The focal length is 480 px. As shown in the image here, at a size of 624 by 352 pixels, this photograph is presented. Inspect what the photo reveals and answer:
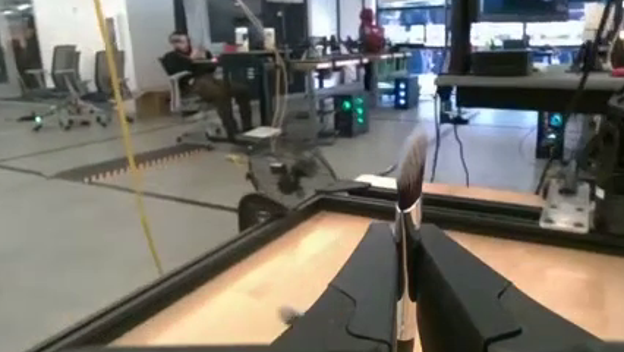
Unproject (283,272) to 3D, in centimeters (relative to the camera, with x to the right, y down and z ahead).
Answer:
(-2.8, 9.8, 49.6)

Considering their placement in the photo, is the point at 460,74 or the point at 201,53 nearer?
the point at 460,74

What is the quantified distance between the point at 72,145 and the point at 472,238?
5.226 meters

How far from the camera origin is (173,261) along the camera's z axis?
2397mm

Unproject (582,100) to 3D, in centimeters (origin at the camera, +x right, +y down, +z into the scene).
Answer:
(49.5, -13.8, 81.9)

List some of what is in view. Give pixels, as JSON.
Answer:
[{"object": "slim stick", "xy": [406, 207]}]

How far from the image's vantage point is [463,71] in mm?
1004

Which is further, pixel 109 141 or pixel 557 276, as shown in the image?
pixel 109 141

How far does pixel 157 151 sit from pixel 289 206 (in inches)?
169.07

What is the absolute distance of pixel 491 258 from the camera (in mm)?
494

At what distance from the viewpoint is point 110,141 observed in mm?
5202

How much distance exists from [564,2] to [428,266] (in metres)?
1.346

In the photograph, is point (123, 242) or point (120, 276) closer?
point (120, 276)

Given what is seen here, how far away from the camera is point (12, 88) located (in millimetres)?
5395

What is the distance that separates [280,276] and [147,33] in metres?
5.261

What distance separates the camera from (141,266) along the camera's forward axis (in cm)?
236.5

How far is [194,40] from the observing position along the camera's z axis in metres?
4.688

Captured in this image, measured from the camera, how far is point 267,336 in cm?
39.0
